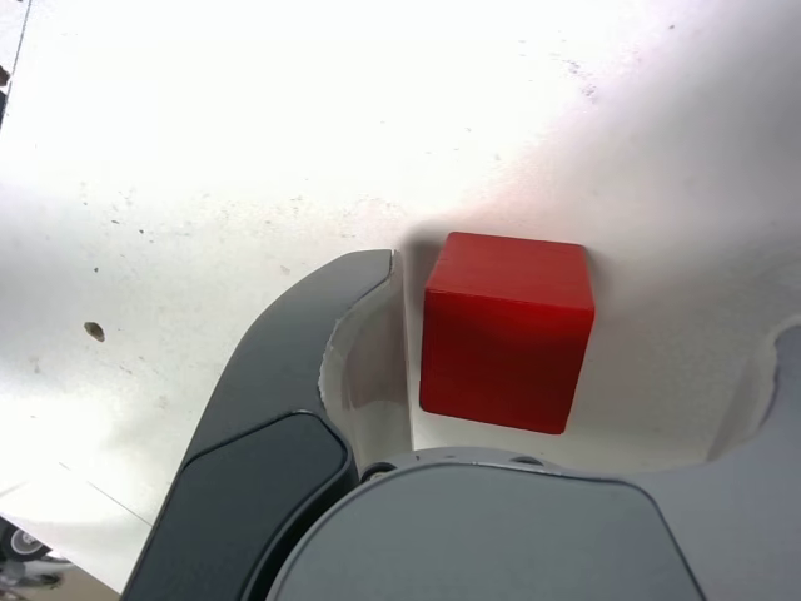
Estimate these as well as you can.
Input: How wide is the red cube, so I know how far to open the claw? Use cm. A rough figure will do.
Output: I'd say 4cm.
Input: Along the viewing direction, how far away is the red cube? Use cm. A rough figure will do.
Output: The camera is 12cm from the red cube.
